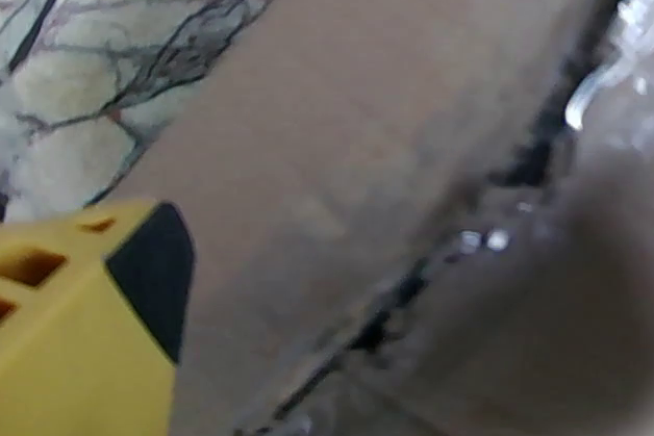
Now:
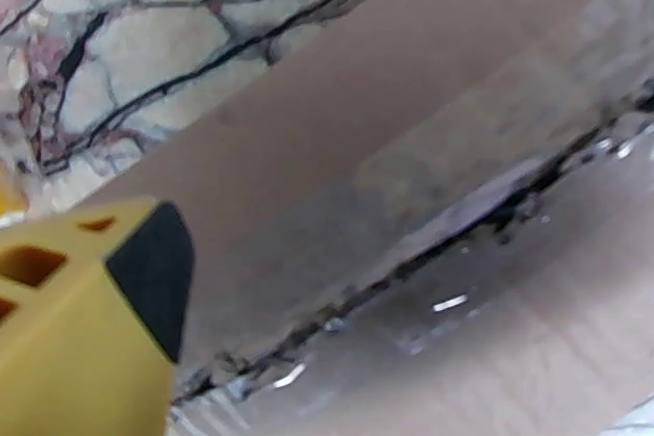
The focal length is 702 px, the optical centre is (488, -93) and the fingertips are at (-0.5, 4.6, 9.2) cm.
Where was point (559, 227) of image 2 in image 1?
[456, 328]
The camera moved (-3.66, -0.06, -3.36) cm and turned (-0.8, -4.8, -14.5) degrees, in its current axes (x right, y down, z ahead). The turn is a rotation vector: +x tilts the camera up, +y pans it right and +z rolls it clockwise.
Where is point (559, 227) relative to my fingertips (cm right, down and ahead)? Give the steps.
Match in image 1: (456, 328)
Lens distortion: too large to triangulate
Depth ≈ 15.0 cm
Right of the camera ≈ 1.7 cm
Down from the camera ≈ 7.5 cm
Offset = (right, down, depth) - fingertips = (1.7, 7.5, 15.0) - (-0.5, 4.6, 9.2) = (2.2, 2.9, 5.8) cm
Between the fingers? no
